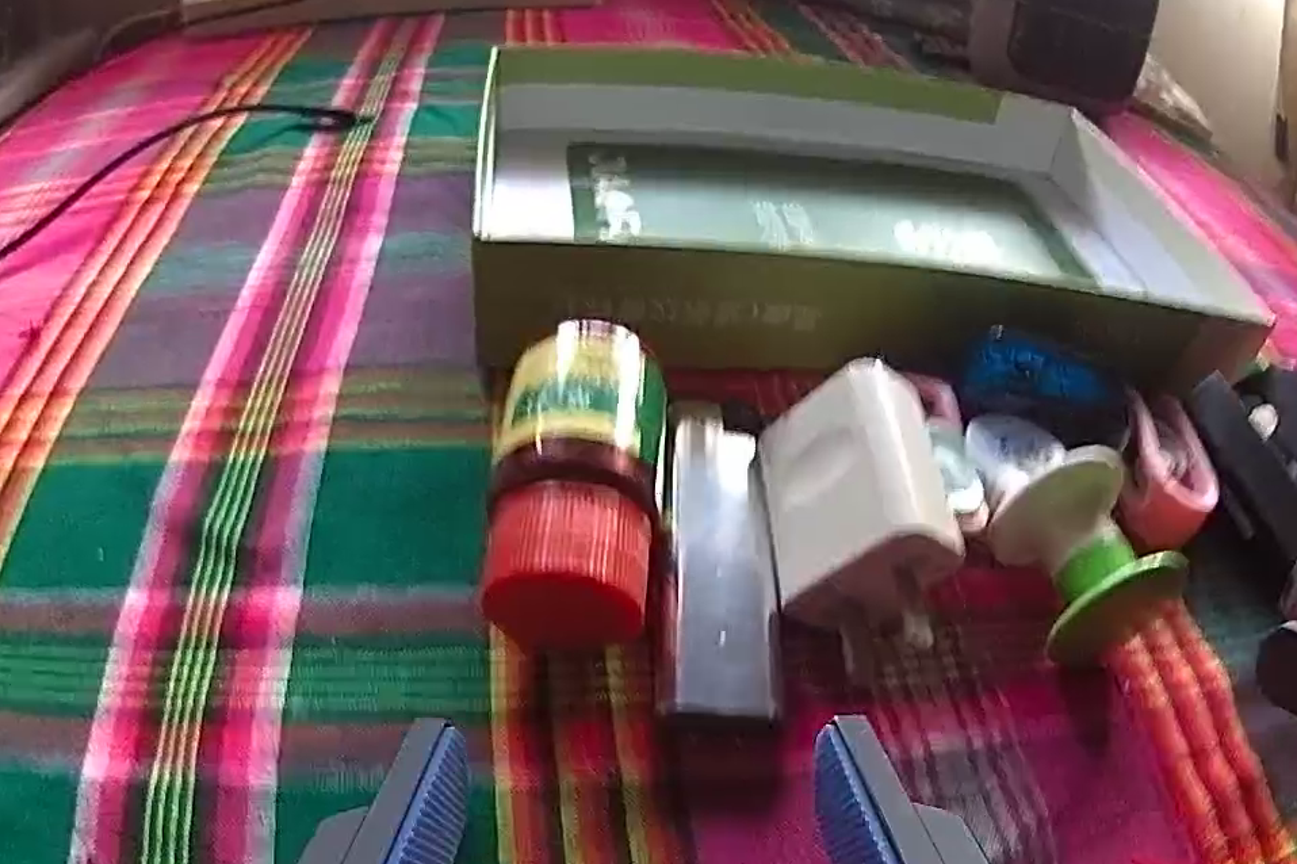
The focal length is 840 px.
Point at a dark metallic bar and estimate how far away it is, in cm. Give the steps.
Pixel: (718, 578)
Opposite edges: (667, 563), (771, 566)
Size in pixels = √((771 − 667)² + (566 − 563)²) = 104 px
True size ≈ 1.9 cm
Depth = focal length × true size ÷ size in pixels = 840 × 1.9 ÷ 104 = 15.3 cm
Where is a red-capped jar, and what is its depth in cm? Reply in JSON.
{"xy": [576, 484], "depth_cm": 13.6}
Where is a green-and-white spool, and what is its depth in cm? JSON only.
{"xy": [1087, 524], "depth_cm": 14.8}
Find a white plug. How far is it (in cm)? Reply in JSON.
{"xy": [857, 490], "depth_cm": 14.0}
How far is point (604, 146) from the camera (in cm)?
27.8
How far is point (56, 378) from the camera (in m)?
0.183
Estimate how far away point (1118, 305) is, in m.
0.191
